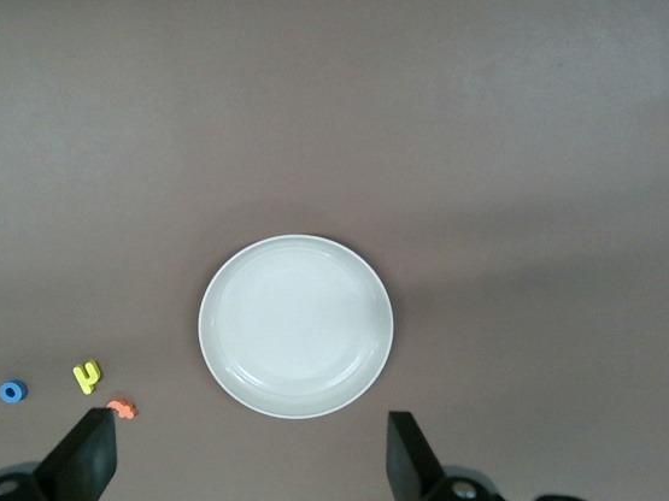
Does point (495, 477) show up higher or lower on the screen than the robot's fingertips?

lower

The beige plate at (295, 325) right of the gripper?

yes

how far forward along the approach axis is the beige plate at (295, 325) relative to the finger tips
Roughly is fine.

33 centimetres

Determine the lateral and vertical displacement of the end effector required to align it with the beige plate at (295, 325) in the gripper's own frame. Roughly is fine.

right 2 centimetres / down 6 centimetres

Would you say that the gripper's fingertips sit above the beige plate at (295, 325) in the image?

no

